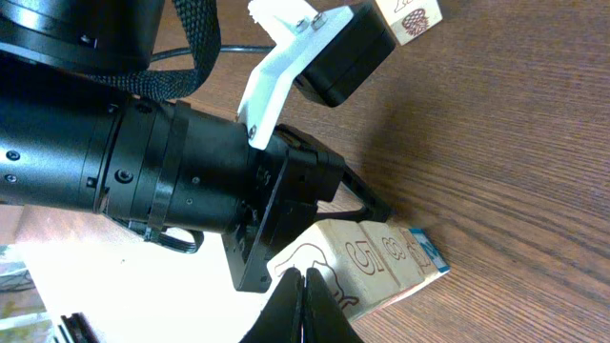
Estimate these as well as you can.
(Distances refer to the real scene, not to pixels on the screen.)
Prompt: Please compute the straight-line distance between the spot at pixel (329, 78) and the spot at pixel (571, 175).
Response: about 140 mm

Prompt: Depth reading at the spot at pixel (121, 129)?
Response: about 119 mm

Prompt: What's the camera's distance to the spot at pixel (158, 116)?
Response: about 129 mm

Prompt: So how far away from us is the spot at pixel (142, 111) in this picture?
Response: about 127 mm

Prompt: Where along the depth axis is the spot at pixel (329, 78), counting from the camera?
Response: about 134 mm

